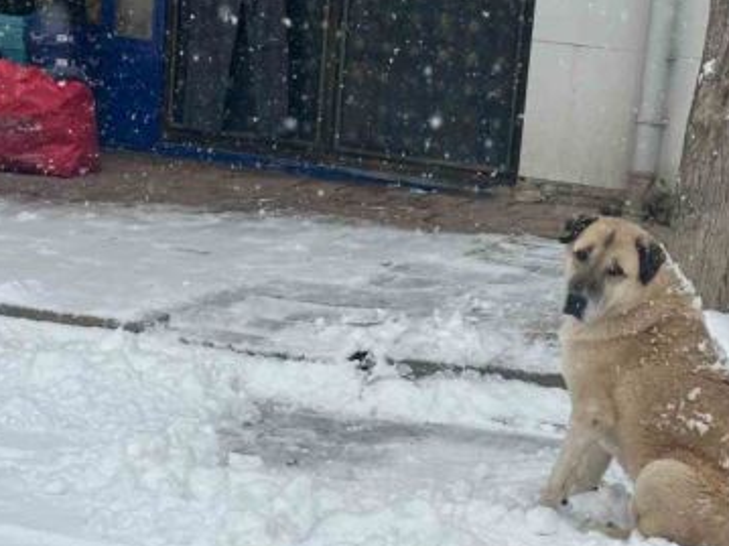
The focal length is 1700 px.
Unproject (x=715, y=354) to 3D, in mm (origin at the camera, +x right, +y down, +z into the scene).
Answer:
(1212, 281, 5836)

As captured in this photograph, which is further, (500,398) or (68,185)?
(68,185)

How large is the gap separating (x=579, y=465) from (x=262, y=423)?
1.69m

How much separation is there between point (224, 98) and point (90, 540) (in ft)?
26.3

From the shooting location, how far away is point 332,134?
515 inches

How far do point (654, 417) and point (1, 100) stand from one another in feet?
25.7

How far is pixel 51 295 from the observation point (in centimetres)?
880

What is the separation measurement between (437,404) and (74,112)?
581 centimetres

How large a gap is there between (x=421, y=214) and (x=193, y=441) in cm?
540

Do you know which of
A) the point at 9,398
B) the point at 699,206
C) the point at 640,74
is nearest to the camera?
the point at 9,398

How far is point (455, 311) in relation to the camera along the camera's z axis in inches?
349

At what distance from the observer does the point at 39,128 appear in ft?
40.8

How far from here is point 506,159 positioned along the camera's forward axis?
1258cm

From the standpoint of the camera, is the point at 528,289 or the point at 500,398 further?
the point at 528,289

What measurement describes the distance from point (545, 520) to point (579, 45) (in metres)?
6.70

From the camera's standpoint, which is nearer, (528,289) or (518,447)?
(518,447)

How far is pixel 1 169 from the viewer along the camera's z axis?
493 inches

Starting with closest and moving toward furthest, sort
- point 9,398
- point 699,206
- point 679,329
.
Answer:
point 679,329, point 9,398, point 699,206

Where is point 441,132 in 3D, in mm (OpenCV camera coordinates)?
(579, -1052, 12755)

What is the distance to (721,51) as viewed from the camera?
27.9 ft

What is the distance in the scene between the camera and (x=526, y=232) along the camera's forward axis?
11.2 metres

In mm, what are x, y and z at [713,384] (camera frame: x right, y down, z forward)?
(1175, 376, 5691)

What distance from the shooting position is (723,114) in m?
8.54
